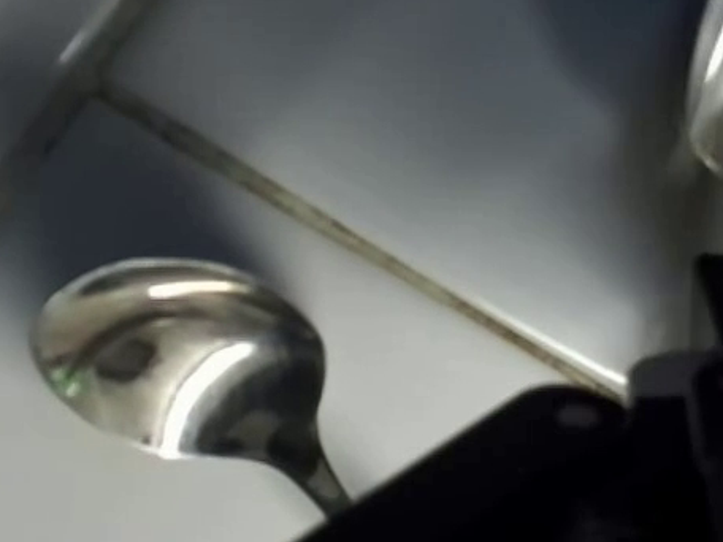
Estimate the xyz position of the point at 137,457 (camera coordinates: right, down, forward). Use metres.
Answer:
(-0.030, 0.026, 0.173)

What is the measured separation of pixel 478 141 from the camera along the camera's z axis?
0.516 ft

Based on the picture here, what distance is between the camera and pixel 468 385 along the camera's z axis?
0.580 ft

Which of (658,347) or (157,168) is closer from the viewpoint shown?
(157,168)

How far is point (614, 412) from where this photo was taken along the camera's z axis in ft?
0.394

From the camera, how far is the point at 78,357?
5.66 inches

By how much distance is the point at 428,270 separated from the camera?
0.544ft

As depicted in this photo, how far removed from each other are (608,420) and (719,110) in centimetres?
5.4

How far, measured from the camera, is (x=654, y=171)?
0.164 meters

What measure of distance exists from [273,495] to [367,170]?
0.176 feet

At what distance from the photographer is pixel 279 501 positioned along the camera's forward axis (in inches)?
7.13

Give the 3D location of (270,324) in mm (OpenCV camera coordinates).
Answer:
(-11, 7, 152)

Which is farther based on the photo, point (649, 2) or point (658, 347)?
point (658, 347)

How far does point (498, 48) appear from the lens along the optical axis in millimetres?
151

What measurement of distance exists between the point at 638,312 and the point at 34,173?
87 mm

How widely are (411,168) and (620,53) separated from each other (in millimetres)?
33

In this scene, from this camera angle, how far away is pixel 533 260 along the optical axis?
0.550 feet

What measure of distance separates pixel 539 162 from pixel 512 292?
0.069 ft

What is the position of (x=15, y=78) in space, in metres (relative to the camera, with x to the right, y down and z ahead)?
(-0.039, -0.023, 0.143)

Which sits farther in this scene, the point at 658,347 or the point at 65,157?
the point at 658,347

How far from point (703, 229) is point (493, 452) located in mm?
72
